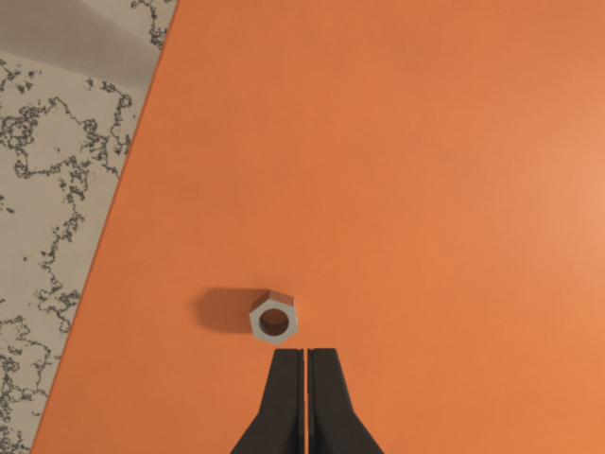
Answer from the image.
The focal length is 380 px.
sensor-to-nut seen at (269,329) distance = 6.6 inches
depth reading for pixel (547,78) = 5.9 inches
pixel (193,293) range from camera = 6.6 inches
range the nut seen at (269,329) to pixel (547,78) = 6.1 inches
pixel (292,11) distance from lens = 5.6 inches
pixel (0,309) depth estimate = 37.9 inches
